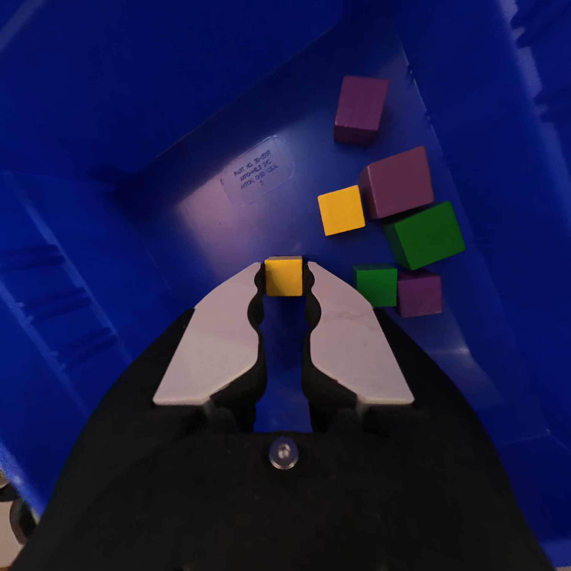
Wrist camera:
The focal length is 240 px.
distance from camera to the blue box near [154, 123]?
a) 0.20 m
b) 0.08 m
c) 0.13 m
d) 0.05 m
c) 0.13 m
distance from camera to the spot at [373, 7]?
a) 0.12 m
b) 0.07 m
a) 0.12 m
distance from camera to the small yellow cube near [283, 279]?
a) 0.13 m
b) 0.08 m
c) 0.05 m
a) 0.13 m
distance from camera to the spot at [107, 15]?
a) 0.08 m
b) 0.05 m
a) 0.08 m
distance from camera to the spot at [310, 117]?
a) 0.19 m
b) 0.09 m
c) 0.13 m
c) 0.13 m
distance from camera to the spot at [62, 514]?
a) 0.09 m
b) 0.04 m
b) 0.04 m
